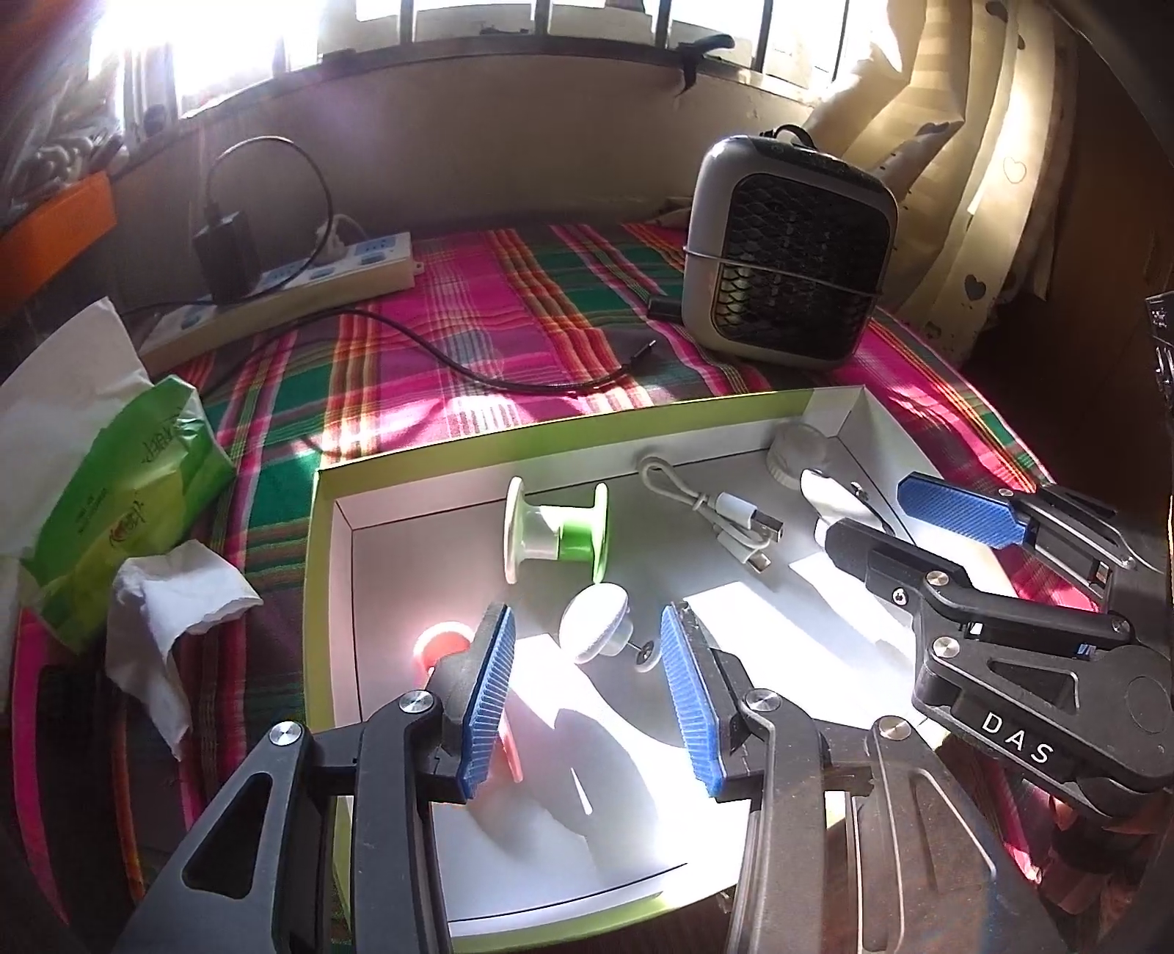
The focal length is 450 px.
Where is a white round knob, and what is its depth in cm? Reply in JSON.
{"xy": [593, 630], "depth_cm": 12.3}
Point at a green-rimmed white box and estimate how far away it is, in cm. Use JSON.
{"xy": [323, 588], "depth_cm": 12.0}
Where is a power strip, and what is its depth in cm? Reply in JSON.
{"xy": [294, 294], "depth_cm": 25.5}
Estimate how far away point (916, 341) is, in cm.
32.5
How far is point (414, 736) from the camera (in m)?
0.068
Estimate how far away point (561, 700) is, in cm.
12.8
